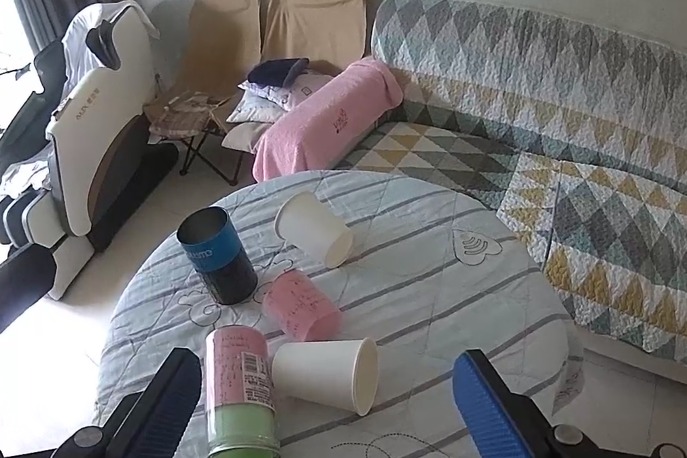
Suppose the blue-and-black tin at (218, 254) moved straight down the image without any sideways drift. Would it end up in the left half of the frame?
Yes.
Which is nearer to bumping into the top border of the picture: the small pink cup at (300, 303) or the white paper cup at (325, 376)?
The small pink cup.
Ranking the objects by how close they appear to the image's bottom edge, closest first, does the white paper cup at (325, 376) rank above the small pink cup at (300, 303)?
Yes.
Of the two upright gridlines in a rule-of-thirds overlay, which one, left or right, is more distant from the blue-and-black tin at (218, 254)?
Right.
